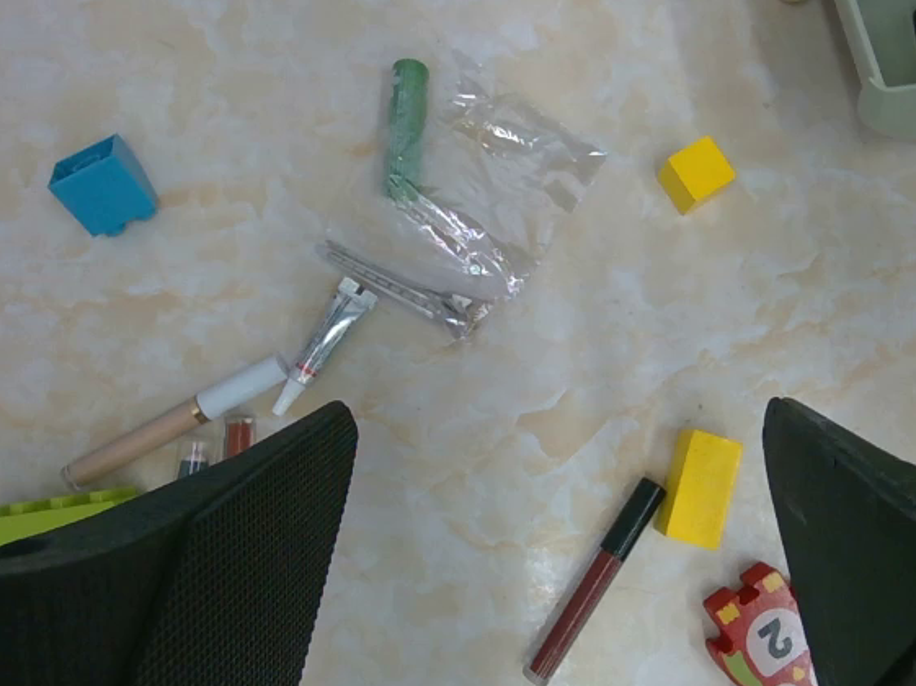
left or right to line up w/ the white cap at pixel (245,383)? left
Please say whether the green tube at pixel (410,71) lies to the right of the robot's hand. No
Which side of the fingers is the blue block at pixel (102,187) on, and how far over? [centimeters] left by 20.6
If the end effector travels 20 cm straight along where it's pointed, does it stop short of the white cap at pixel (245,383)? No
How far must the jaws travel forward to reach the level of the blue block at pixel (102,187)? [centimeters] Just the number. 16.9
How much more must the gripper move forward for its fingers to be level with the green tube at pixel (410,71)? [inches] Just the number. 9.3
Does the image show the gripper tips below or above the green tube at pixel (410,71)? Below
